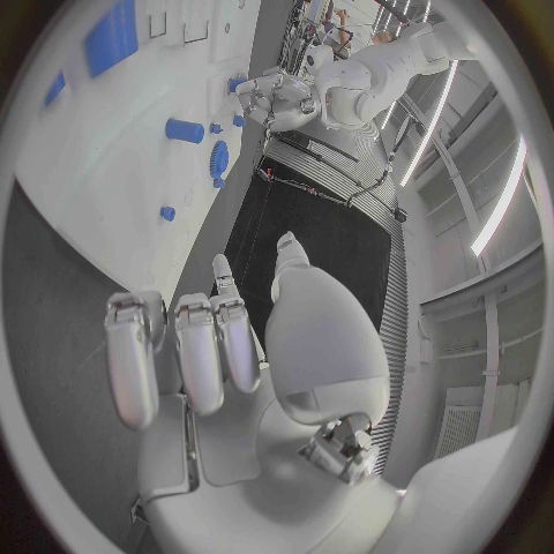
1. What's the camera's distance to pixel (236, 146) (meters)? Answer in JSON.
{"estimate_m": 0.342}
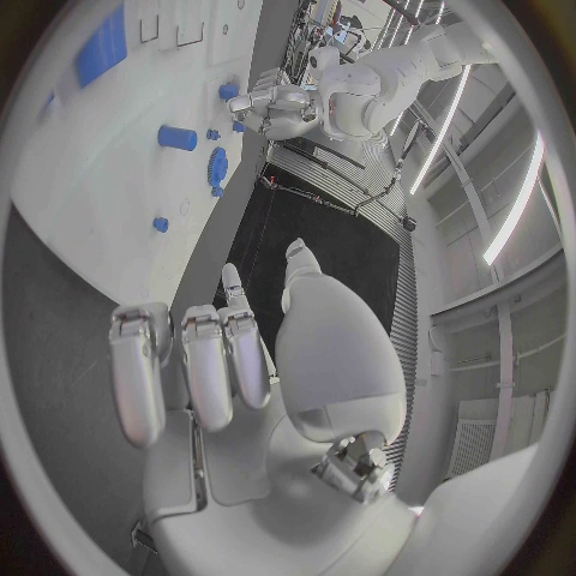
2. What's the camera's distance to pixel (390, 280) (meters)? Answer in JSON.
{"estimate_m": 1.163}
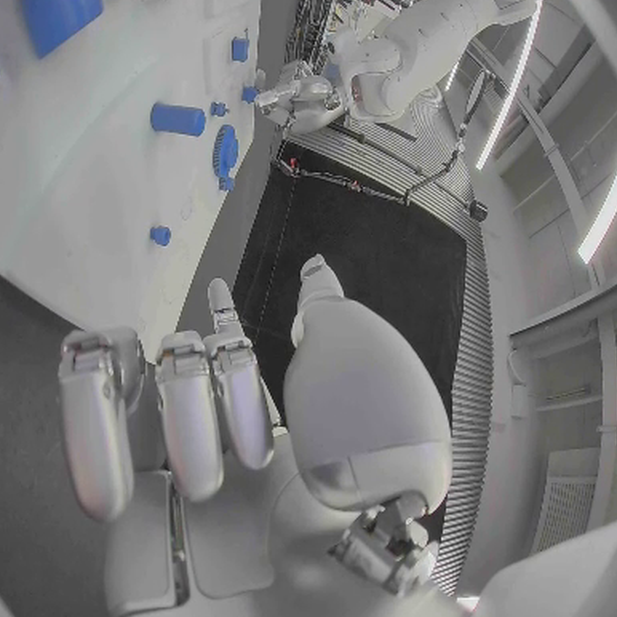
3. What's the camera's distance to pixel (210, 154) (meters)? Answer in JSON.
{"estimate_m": 0.229}
